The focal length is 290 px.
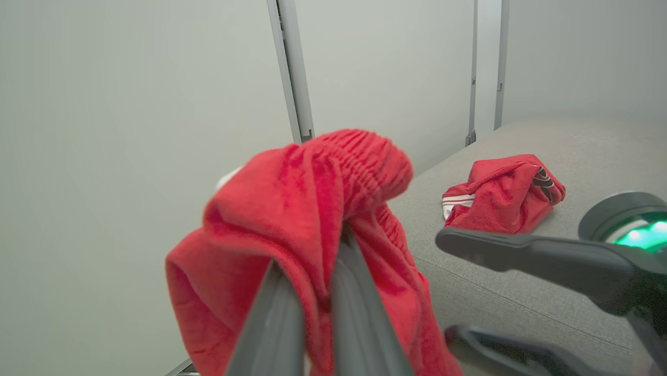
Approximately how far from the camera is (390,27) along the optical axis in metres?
0.932

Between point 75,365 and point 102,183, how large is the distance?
359mm

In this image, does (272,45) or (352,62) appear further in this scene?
(352,62)

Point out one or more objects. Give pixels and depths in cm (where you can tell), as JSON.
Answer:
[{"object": "red garment", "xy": [301, 187]}, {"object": "seat", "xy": [534, 298], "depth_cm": 38.4}]

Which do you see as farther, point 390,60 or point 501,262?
point 390,60

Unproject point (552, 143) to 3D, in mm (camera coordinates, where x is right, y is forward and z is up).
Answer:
(628, 815, 127)

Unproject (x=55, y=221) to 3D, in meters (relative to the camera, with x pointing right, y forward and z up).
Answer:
(-0.469, 0.447, -0.057)

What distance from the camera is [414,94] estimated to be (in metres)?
1.119

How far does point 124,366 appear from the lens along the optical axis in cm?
57.2

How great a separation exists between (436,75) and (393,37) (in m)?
0.339

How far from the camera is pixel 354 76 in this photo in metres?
0.870

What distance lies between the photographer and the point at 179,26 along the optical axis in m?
0.518

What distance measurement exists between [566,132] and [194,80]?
1.067 m

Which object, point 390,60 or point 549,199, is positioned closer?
point 549,199

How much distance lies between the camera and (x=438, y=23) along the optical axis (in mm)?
1118

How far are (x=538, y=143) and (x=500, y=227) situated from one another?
1.792ft

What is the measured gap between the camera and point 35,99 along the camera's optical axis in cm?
39.9

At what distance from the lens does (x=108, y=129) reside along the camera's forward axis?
47.5 centimetres
